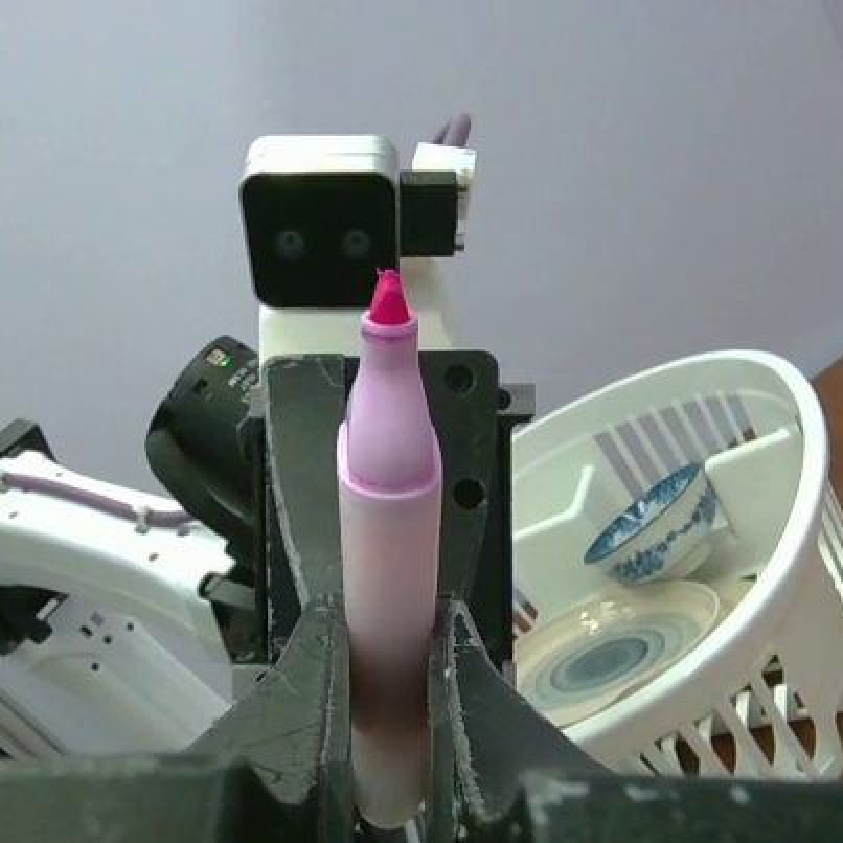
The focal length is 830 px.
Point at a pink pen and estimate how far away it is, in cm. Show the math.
Location: (388, 438)
Endpoints: (342, 549), (438, 549)
Size in the image = 438 - 342 = 96 px
Actual size ~ 1.3 cm
Depth = focal length * actual size / size in the image = 830 * 1.3 / 96 = 11.2 cm
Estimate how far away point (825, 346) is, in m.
0.861
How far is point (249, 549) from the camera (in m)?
0.342
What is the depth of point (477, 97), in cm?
73.7
